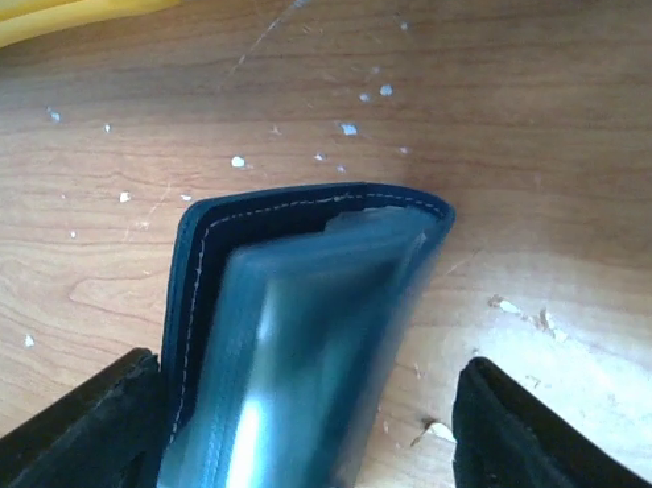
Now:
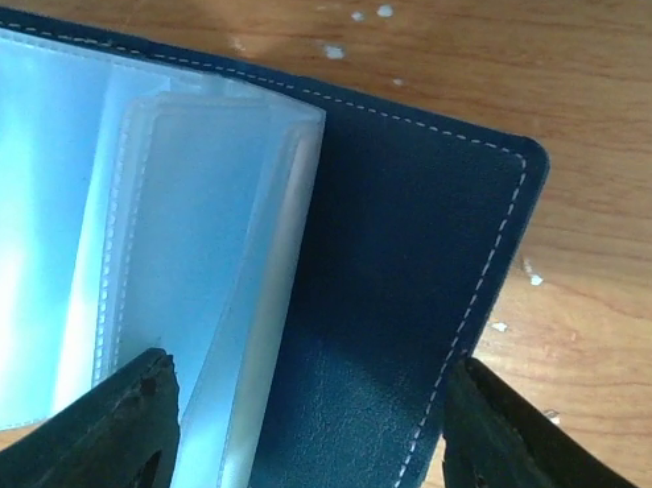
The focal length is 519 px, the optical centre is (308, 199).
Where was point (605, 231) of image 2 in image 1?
[627, 286]
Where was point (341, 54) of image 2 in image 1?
[355, 131]
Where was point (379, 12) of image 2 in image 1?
[381, 92]
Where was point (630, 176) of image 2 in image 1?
[646, 227]
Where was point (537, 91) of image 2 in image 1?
[534, 149]
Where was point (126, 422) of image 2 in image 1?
on the gripper
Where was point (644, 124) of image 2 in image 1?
out of view
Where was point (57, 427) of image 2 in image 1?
on the gripper
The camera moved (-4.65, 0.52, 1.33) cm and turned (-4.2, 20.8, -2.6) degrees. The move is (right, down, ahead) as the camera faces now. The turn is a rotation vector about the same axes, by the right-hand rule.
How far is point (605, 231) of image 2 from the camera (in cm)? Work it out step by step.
In image 1: (627, 286)
Lens distortion: small
Corrected for the turn = (627, 286) rotated by (4.2, -20.8, 2.6) degrees = (402, 247)
Parallax in x = 402 - 605 = -203 px
Pixels from centre = 402 - 308 = 94 px
Depth = (focal length * move right - pixels from centre * move ahead) / parallax = (519 * (-4.65) - 94 * 1.33) / (-203) = (-2413.35 - 125.02) / (-203) = -2538.37 / (-203) = 12.5 cm
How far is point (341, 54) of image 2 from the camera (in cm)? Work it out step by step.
In image 1: (355, 131)
Lens distortion: small
Corrected for the turn = (355, 131) rotated by (4.2, -20.8, 2.6) degrees = (166, 86)
Parallax in x = 166 - 341 = -175 px
Pixels from centre = 166 - 308 = -142 px
Depth = (focal length * move right - pixels from centre * move ahead) / parallax = (519 * (-4.65) - (-142) * 1.33) / (-175) = (-2413.35 - (-188.86)) / (-175) = -2224.49 / (-175) = 12.7 cm
